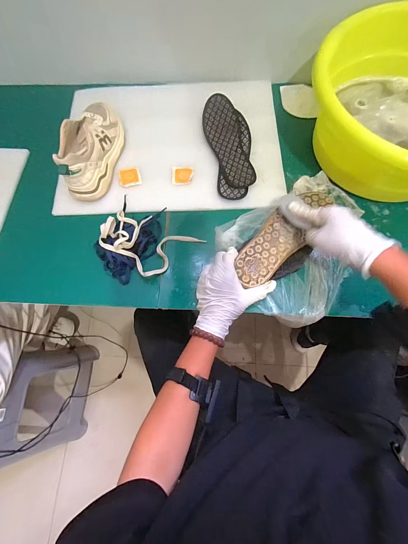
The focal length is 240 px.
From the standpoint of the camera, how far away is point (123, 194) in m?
0.538

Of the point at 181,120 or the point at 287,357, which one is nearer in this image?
the point at 181,120

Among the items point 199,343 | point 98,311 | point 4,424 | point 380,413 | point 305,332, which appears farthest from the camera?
point 98,311

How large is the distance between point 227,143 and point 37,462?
162.1 centimetres

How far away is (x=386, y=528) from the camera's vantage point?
19.1 centimetres

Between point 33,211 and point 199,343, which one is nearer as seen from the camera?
point 199,343

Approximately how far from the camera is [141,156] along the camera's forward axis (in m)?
0.563

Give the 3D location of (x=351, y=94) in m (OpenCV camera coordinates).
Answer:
(0.326, -0.393, 0.542)

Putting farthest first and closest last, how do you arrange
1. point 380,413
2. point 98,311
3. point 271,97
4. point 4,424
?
point 98,311, point 4,424, point 271,97, point 380,413

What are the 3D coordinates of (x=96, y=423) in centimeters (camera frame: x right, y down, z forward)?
(-48.5, 68.4, 110.8)

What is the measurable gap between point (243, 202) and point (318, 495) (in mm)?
465

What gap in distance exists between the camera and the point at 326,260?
0.490 metres

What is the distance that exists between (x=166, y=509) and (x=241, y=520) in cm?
8.9

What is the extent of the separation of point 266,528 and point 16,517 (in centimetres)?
154.5

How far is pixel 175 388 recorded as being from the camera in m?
0.375

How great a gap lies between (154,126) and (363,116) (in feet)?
1.523

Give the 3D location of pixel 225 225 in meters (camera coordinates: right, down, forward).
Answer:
(0.044, -0.095, 0.500)

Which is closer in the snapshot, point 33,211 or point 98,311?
point 33,211

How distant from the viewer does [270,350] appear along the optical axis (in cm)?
113.3

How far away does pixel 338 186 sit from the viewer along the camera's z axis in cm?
53.4

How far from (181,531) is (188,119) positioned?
69.6cm

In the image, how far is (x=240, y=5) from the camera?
55.9 cm

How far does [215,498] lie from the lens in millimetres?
263
